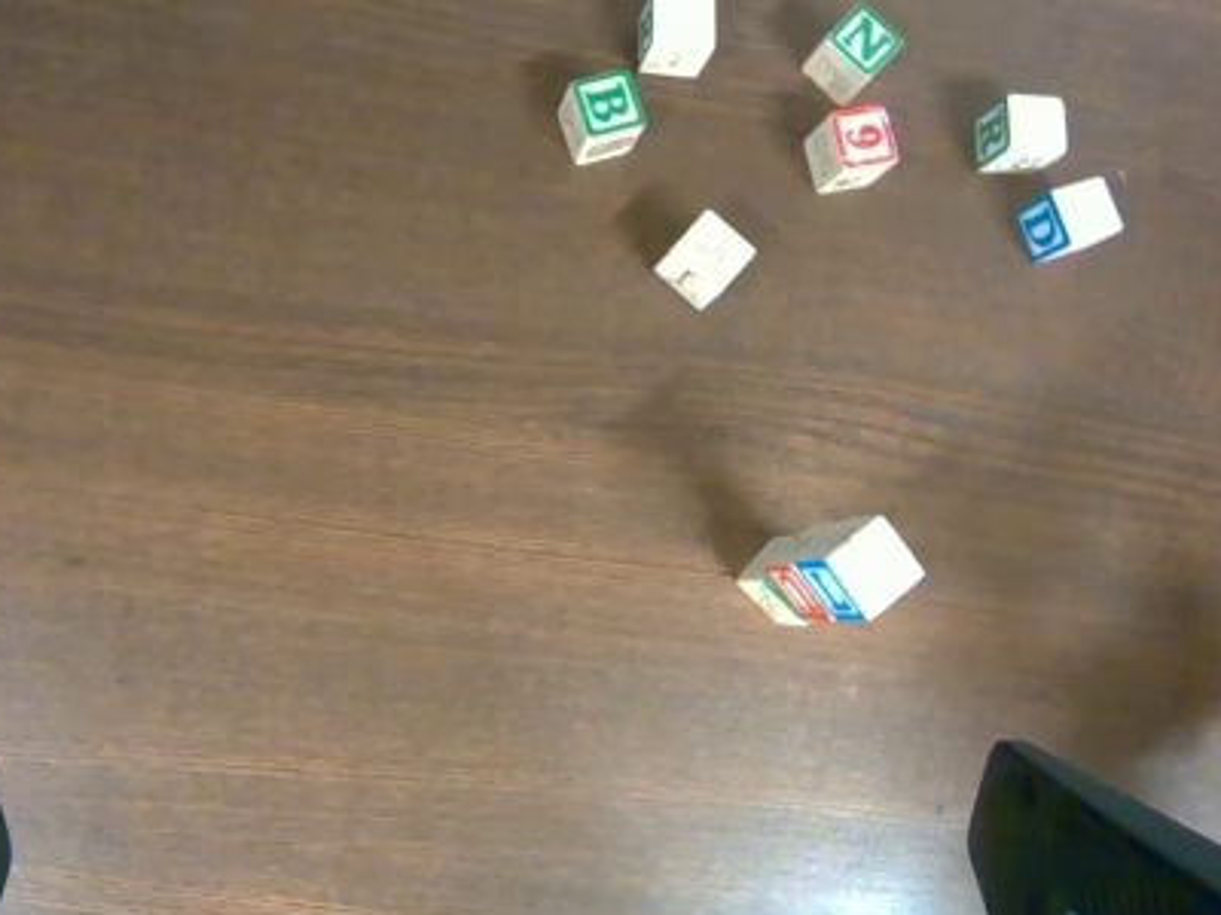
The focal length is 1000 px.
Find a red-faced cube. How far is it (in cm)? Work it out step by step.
Location: (850, 144)
Opposite edges: (838, 111), (862, 183)
Size in the image = √((862 - 838)² + (183 - 111)²) = 76 px
Physical size ≈ 3.7 cm
Distance = focal length × physical size / size in the image = 1000 × 3.7 / 76 = 48.7 cm
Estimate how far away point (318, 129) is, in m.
0.475
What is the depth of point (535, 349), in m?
0.474
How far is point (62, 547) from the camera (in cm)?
43.3
